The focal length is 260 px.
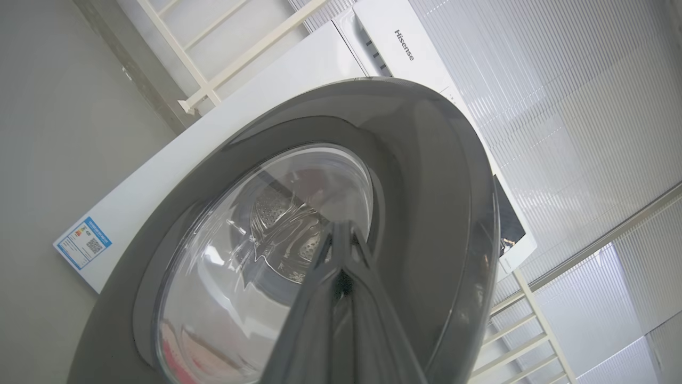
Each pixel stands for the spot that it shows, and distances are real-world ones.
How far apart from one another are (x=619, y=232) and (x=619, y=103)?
732 mm

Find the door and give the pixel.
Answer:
[427,186]

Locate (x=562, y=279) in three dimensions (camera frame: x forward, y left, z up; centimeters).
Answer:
(145.4, -128.1, -53.9)

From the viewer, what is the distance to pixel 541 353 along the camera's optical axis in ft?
4.877

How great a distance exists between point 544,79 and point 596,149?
48.9 cm

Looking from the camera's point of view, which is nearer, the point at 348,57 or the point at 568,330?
the point at 348,57

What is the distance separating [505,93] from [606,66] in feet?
1.843

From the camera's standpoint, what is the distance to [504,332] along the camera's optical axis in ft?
4.765

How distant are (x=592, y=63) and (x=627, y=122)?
0.388 metres

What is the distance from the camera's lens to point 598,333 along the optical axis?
152.2 centimetres

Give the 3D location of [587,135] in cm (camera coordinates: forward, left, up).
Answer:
(134.0, -132.6, 27.1)

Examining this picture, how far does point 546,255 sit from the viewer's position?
1449 mm

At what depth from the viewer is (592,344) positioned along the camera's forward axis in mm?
1534

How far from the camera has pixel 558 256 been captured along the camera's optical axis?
1.450 metres

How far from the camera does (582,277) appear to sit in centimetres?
145.9

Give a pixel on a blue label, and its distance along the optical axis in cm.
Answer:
[83,242], 48.0 cm

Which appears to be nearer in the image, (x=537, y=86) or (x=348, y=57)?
(x=348, y=57)

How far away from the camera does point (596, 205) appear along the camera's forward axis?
1402 millimetres
